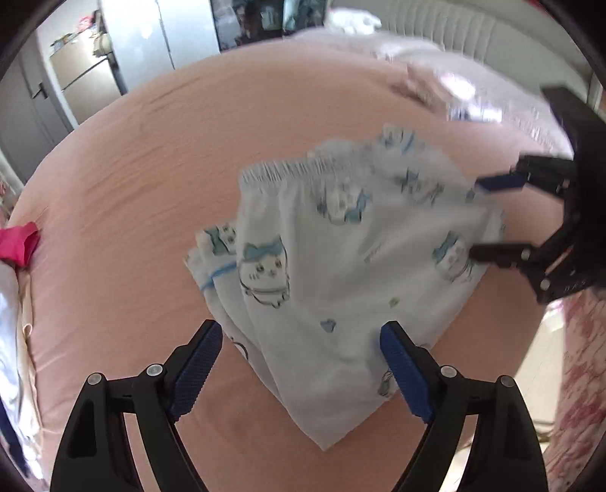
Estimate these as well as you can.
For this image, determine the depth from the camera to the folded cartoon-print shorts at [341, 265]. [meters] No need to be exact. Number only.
0.11
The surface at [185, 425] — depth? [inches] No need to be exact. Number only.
3
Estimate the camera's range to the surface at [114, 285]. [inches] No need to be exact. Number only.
5
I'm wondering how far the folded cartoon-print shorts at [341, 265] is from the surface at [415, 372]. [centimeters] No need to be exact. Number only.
6
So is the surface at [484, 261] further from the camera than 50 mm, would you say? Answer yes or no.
Yes
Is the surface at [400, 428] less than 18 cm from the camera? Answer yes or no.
Yes
